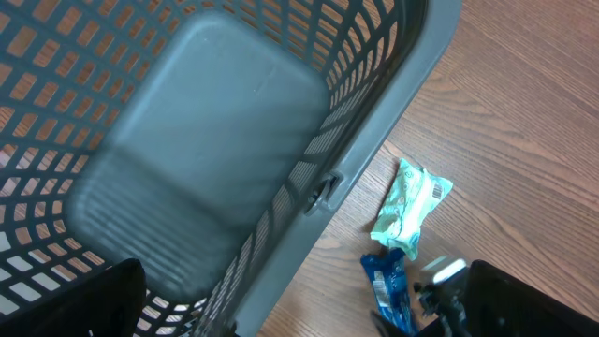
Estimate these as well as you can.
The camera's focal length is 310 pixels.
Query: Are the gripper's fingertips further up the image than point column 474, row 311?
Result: yes
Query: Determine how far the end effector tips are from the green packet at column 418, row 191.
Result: approx. 34.5 cm
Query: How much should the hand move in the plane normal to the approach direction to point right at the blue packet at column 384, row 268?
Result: right: 11.3 cm and down: 22.8 cm
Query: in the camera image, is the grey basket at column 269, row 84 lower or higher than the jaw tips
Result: higher
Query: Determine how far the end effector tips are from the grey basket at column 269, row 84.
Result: approx. 35.8 cm
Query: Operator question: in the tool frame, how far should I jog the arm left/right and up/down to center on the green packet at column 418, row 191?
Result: right: 15.6 cm and down: 13.1 cm
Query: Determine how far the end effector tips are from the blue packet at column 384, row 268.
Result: approx. 35.0 cm
